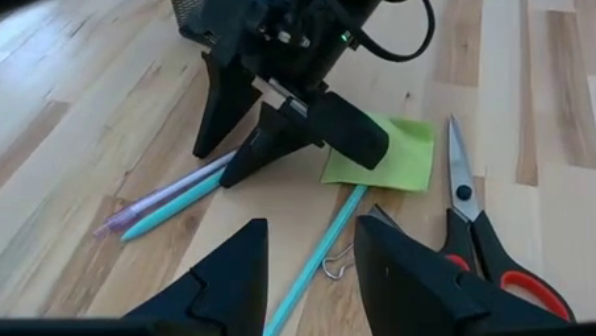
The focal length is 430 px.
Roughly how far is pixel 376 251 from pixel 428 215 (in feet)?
0.736

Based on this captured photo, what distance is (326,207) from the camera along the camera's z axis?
0.307m

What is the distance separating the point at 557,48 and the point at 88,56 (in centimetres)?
46.9

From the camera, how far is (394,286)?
0.081 metres

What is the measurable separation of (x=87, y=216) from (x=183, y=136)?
10.0 centimetres

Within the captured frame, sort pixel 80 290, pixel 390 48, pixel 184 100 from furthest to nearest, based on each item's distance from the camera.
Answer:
pixel 390 48 > pixel 184 100 > pixel 80 290

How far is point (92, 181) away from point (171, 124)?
0.266 ft

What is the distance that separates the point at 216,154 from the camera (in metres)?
0.345

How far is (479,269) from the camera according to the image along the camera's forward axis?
27.1 centimetres

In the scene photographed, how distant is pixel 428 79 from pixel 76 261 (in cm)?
32.3

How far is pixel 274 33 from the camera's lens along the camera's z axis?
9.98 inches

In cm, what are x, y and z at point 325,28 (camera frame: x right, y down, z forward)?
(1.7, -8.6, 26.4)

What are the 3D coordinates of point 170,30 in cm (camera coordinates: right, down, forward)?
(-14.2, -15.2, 46.4)

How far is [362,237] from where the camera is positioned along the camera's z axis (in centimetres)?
9.9

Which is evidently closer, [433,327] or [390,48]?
[433,327]

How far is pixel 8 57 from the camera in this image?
1.480 feet

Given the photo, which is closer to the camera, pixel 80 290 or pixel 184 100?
pixel 80 290

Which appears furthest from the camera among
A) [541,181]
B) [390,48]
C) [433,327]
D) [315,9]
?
[390,48]

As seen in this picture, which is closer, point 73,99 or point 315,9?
point 315,9

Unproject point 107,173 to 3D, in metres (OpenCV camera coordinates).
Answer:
(-0.155, 0.004, 0.336)

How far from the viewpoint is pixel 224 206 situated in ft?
1.023

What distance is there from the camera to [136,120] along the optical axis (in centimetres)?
37.5

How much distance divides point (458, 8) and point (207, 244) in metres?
0.364
